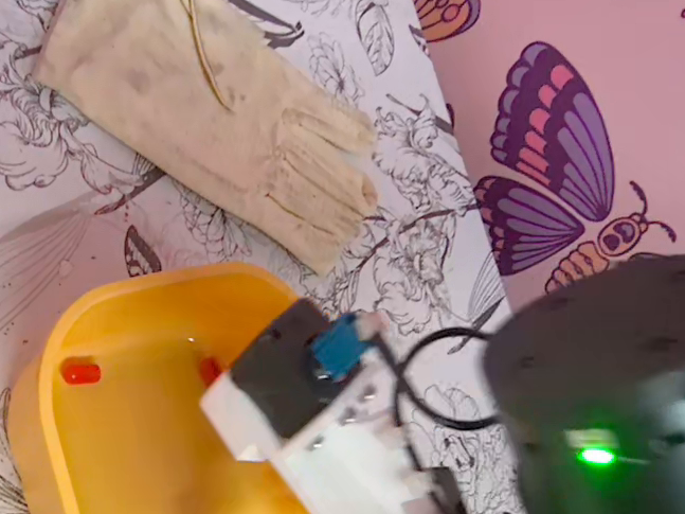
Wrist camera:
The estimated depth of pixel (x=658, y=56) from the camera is 0.645 meters.
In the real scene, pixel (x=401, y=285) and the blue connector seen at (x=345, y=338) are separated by 0.329 meters, point to point.
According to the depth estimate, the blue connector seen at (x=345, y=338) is 0.229 meters from the camera.
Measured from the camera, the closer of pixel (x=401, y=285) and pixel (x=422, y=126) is pixel (x=401, y=285).
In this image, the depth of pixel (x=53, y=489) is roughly 0.245 meters.
